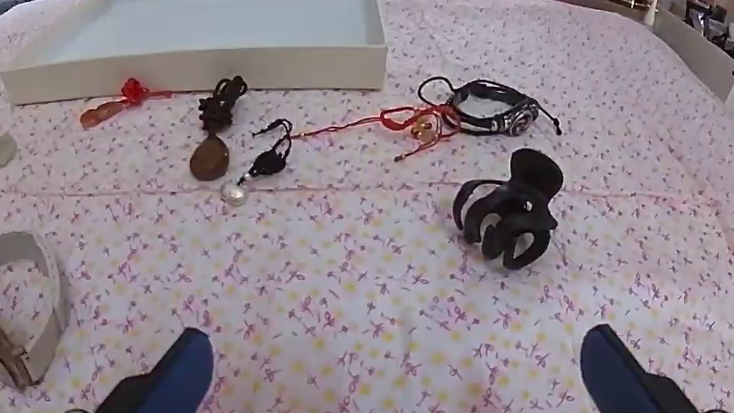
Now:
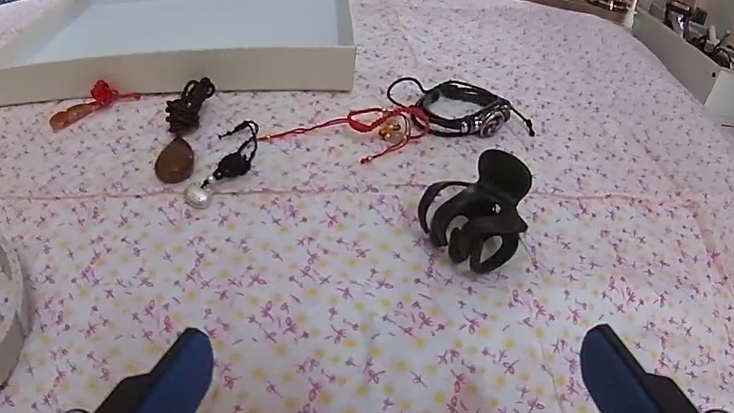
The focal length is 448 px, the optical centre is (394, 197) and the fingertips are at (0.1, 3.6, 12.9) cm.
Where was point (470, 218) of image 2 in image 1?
[502, 216]
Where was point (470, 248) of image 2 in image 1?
[503, 245]
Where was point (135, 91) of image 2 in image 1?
[166, 89]
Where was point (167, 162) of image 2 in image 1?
[201, 159]
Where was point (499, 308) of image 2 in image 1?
[531, 303]
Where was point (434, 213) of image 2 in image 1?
[468, 210]
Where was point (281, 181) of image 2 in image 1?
[317, 178]
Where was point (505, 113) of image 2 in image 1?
[533, 112]
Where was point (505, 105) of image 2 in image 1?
[533, 104]
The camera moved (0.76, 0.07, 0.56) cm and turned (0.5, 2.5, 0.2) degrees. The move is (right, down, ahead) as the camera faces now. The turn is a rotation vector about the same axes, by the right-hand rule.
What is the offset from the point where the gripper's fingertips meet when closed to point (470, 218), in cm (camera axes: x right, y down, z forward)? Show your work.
In image 1: (502, 216)
Lens distortion: too large to triangulate
Estimated depth ≈ 20.8 cm
Right of the camera = (x - centre x) × depth / focal length = (470 - 394) × 20.8 / 448 = 3.5 cm
Down from the camera = (y - centre y) × depth / focal length = (218 - 197) × 20.8 / 448 = 1.0 cm
Offset = (right, down, depth) - fingertips = (3.5, 1.0, 20.8) - (0.1, 3.6, 12.9) = (3.4, -2.6, 7.9) cm
Between the fingers? no
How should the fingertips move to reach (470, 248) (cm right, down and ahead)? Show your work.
In image 1: (503, 245)
Lens distortion: too large to triangulate
Estimated depth ≈ 19.5 cm
Right of the camera = (x - centre x) × depth / focal length = (470 - 394) × 19.5 / 448 = 3.3 cm
Down from the camera = (y - centre y) × depth / focal length = (248 - 197) × 19.5 / 448 = 2.2 cm
Offset = (right, down, depth) - fingertips = (3.3, 2.2, 19.5) - (0.1, 3.6, 12.9) = (3.2, -1.4, 6.6) cm
Between the fingers? no
